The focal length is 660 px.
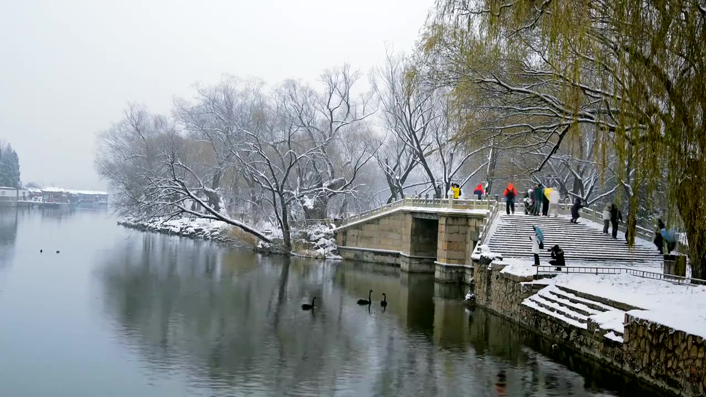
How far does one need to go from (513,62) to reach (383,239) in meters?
18.1

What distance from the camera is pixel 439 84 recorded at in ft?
70.8

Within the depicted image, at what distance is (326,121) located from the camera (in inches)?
1791

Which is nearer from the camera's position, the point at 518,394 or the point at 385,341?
the point at 518,394

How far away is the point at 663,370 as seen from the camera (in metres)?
12.1

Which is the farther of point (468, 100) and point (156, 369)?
point (468, 100)

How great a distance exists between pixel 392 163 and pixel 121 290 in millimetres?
32922

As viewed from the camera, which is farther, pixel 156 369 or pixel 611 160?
pixel 611 160

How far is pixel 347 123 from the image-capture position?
137ft

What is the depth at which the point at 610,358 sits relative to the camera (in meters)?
14.2

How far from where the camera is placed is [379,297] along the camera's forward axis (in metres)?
24.8

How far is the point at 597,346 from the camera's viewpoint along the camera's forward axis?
14.8 m

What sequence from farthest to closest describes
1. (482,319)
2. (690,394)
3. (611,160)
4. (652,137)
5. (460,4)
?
(611,160), (482,319), (460,4), (652,137), (690,394)

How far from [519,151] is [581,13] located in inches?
717

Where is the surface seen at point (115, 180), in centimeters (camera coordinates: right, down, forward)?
(-1943, -146, 5384)

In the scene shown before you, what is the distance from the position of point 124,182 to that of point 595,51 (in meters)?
40.3

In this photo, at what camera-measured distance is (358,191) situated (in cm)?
4369

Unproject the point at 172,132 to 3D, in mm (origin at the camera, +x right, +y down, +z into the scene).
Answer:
(-12168, -4491, 44562)

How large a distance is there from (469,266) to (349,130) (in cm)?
2118

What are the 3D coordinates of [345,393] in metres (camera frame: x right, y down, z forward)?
(-0.14, 3.78, 12.74)

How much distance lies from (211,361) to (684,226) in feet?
35.5

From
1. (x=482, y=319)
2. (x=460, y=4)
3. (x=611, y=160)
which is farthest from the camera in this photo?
(x=611, y=160)

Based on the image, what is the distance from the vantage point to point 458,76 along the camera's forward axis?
20.7 metres
